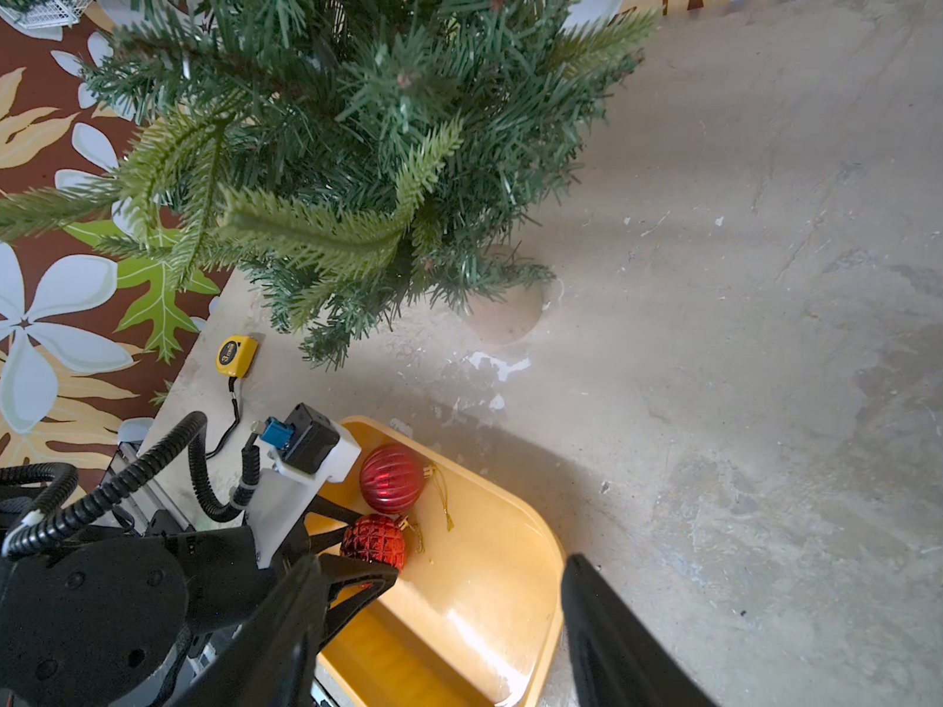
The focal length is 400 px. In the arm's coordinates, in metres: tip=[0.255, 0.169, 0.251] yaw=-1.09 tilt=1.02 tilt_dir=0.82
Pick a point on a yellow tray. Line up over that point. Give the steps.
Yellow tray: pixel (455, 639)
Spot straight below the gripper: (602, 574)
Error right in the picture: about -0.118 m
Error up in the picture: about -0.044 m
Picture right, in the arm's axes = (cos(yaw), sin(yaw)) = (cos(-1.09), sin(-1.09)) = (0.462, -0.887)
Picture up, in the arm's axes = (-sin(yaw), cos(yaw)) = (0.887, 0.462)
Move = error right * picture right + error up * picture up = -0.118 * (0.462, -0.887) + (-0.044) * (0.887, 0.462) = (-0.094, 0.084) m
Goal = tip + move = (0.255, 0.169) + (-0.094, 0.084) = (0.161, 0.253) m
Length of the move = sqrt((-0.094)^2 + 0.084^2) = 0.126 m
Lined up before moving (within 0.02 m)? 0.126 >= 0.02, so no
